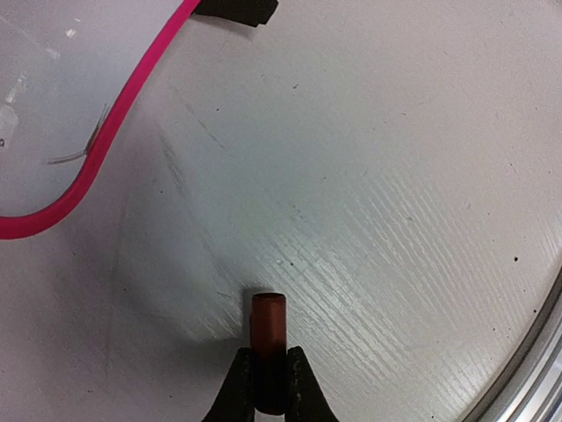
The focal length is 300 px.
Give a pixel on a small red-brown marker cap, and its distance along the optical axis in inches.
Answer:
(268, 328), 4 in
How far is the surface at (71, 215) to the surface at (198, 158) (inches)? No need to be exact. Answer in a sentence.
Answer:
I'd say 2 in.
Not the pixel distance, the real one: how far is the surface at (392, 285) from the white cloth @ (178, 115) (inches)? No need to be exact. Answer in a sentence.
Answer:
I can't find the white cloth in this picture.
